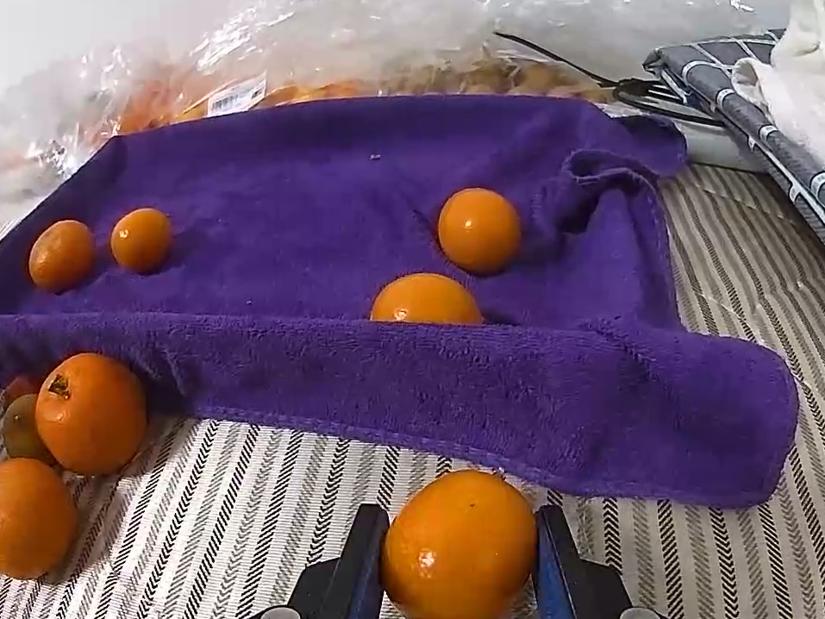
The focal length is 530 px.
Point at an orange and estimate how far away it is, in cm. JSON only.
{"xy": [460, 547], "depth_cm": 9.8}
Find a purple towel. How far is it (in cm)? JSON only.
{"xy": [580, 387], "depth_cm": 13.1}
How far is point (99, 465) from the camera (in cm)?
14.2
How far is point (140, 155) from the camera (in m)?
0.298
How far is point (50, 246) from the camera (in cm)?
20.9
